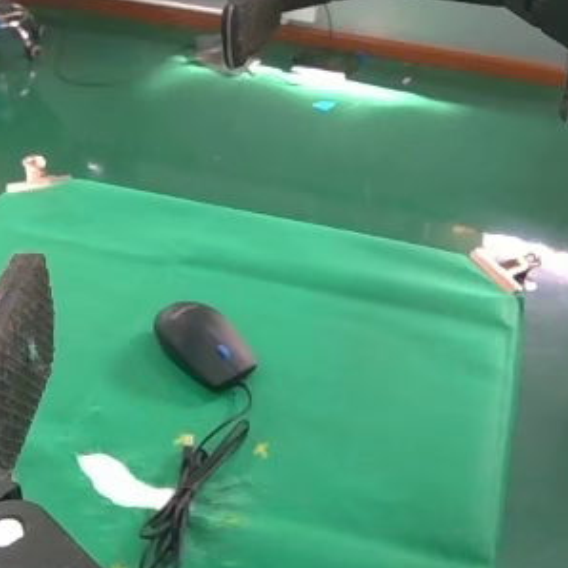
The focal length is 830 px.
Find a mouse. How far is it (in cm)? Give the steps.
Position in the image: (204, 344)
Opposite edges: (180, 368), (228, 320)
Span in pixels = √((228 - 180)² + (368 - 320)²) = 68 px
Actual span ≈ 5.9 cm
Depth = focal length × actual span / span in pixels = 830 × 5.9 / 68 = 72.0 cm
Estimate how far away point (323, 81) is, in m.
2.694
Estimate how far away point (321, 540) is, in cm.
58.0
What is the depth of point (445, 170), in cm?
226.0
